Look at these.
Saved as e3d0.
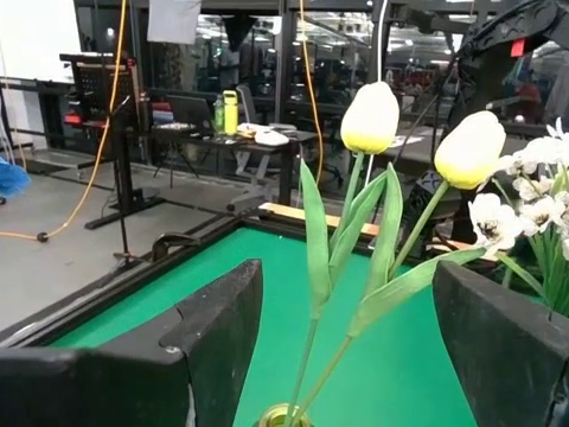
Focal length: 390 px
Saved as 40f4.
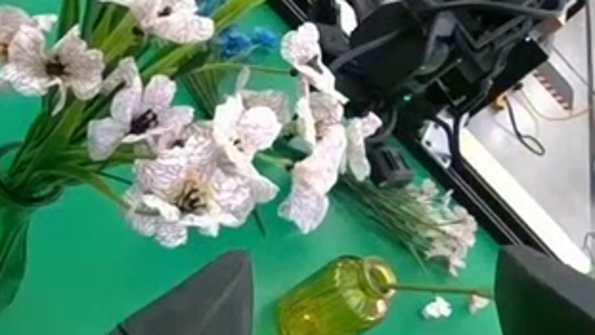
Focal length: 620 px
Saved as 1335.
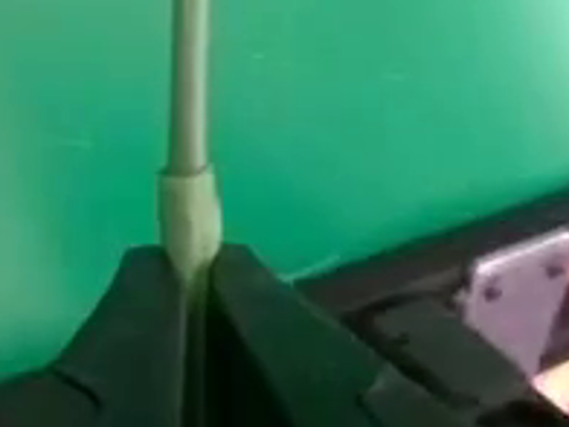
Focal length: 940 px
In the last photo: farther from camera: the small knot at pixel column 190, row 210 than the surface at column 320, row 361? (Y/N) Y
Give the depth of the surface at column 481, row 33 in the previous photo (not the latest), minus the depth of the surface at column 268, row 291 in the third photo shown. 0.44 meters
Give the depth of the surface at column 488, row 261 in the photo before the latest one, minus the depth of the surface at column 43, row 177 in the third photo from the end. -2.89 meters
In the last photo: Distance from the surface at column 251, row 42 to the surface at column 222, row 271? 0.14 meters
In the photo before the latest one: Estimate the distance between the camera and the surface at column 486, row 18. 0.53 meters
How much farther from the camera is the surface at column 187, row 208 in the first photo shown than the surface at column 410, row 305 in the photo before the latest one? 2.43 meters
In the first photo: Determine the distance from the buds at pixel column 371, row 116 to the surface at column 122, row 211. 2.66 meters
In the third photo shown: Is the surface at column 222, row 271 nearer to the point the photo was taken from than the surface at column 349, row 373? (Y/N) N
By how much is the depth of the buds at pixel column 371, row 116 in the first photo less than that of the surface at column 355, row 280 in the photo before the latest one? 0.24 meters
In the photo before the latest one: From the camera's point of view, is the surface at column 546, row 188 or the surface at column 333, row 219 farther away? The surface at column 546, row 188
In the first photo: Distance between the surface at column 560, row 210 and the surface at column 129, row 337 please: 0.28 meters
